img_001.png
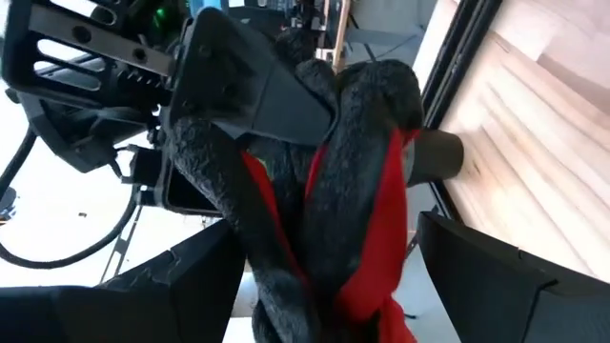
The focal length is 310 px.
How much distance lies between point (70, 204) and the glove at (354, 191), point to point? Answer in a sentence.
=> The distance from point (70, 204) to the glove at (354, 191) is 3.910 metres.
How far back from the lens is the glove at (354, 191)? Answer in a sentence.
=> Looking through the camera, the glove at (354, 191) is about 0.088 metres away.
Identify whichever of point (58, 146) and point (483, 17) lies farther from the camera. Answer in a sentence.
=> Looking at point (58, 146) and point (483, 17), the one further back is point (483, 17).
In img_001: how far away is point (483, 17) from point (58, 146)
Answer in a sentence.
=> The direct distance between point (58, 146) and point (483, 17) works out to 0.542 metres.
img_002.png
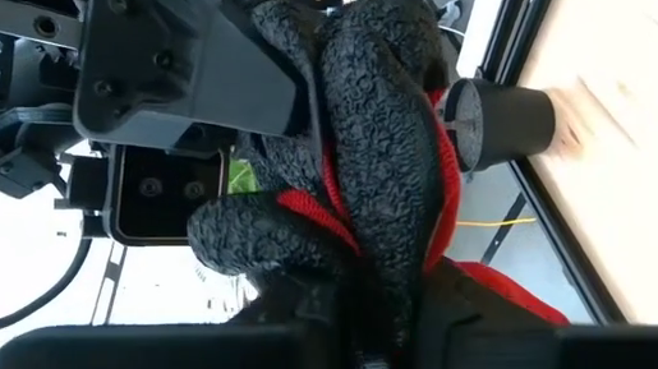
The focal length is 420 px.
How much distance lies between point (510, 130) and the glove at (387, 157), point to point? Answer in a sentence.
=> Measured in 3D, the distance from point (510, 130) to the glove at (387, 157) is 0.445 metres.
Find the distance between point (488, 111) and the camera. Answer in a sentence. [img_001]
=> From the look of it, point (488, 111) is 0.461 metres from the camera.
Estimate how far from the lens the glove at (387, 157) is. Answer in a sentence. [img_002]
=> The glove at (387, 157) appears at a camera distance of 0.083 metres.
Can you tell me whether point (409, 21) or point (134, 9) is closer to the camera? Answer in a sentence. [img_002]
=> Of point (409, 21) and point (134, 9), the shallower in depth is point (409, 21).
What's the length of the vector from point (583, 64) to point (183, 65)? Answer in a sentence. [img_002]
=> The vector from point (583, 64) to point (183, 65) has a length of 0.455 metres.
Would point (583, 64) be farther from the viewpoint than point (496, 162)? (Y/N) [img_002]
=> N.
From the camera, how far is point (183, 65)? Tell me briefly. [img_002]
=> The depth at point (183, 65) is 0.114 metres.
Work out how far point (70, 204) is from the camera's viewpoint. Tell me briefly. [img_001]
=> The range from the camera to point (70, 204) is 3.125 metres.
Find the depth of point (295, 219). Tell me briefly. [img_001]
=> Point (295, 219) appears at a camera distance of 0.103 metres.
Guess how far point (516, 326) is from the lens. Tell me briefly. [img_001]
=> The depth of point (516, 326) is 0.063 metres.
